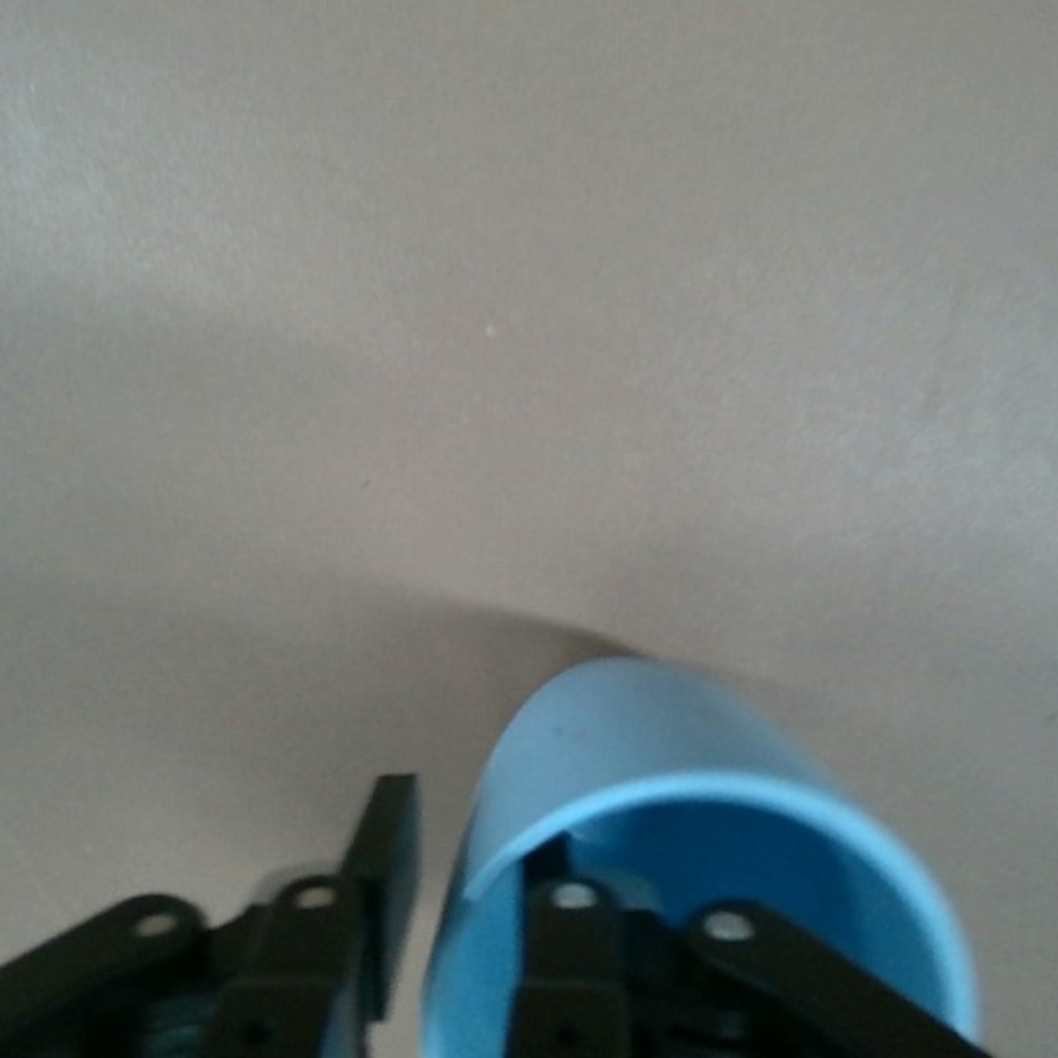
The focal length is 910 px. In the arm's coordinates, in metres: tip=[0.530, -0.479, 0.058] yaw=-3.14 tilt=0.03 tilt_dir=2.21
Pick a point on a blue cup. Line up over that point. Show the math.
Blue cup: pixel (667, 784)
Where the gripper would land: (465, 866)
Error right in the image: about 0.031 m
Error up in the image: about 0.028 m
Image right, in the arm's axes = (cos(yaw), sin(yaw)) = (cos(-3.14), sin(-3.14)) = (-1.000, -0.002)
Image up, in the arm's axes = (-sin(yaw), cos(yaw)) = (0.002, -1.000)
Move = error right * image right + error up * image up = 0.031 * (-1.000, -0.002) + 0.028 * (0.002, -1.000) = (-0.031, -0.028) m
New position = tip + move = (0.530, -0.479) + (-0.031, -0.028) = (0.499, -0.507) m
Length of the move = sqrt((-0.031)^2 + (-0.028)^2) = 0.042 m
Lined up already (within 0.02 m)? 0.042 >= 0.02, so no
